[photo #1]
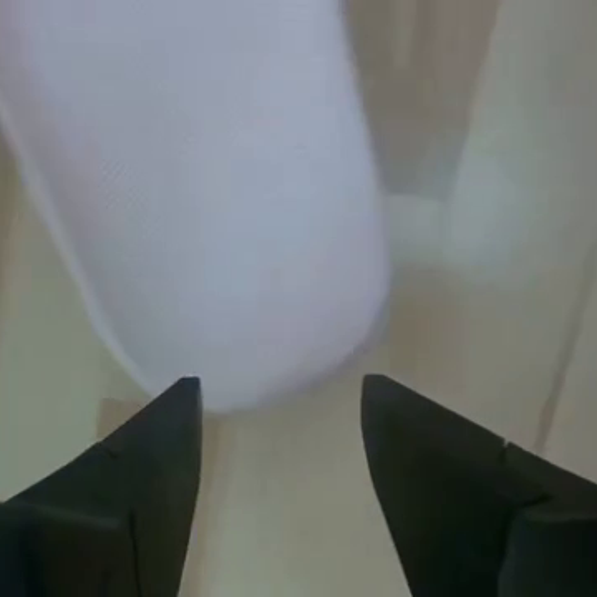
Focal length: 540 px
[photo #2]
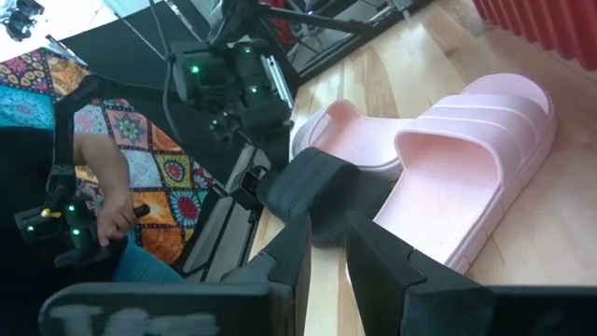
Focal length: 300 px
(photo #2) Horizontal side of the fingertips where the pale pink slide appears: right
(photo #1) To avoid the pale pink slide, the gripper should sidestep right.
